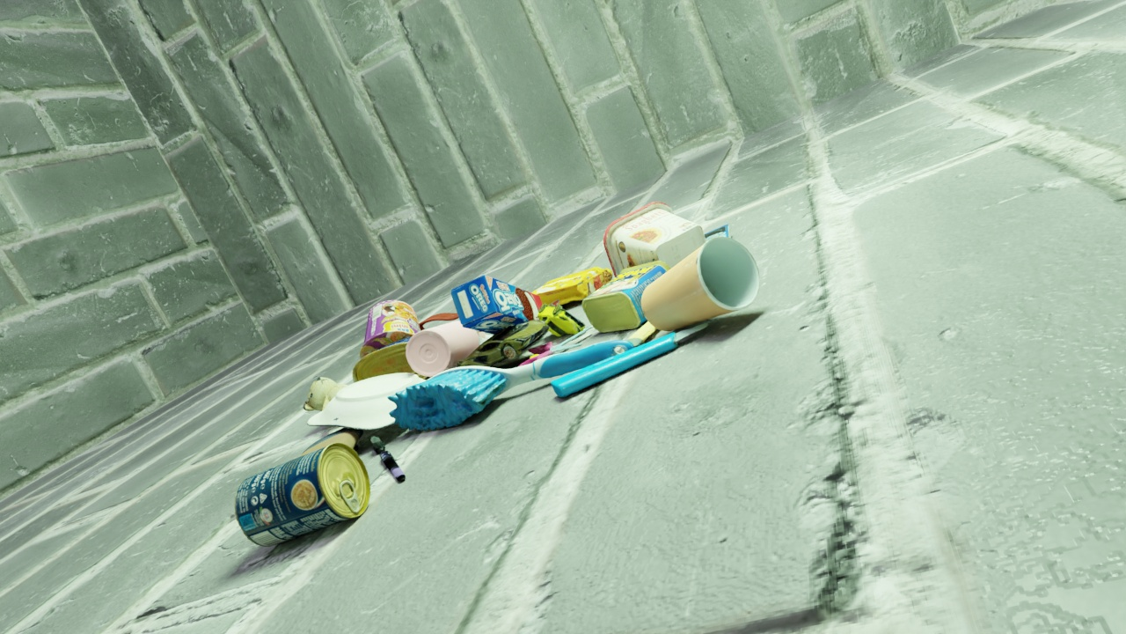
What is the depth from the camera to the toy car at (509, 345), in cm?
110.1
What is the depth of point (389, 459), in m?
0.907
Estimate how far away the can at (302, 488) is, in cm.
80.0
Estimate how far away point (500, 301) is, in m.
1.109
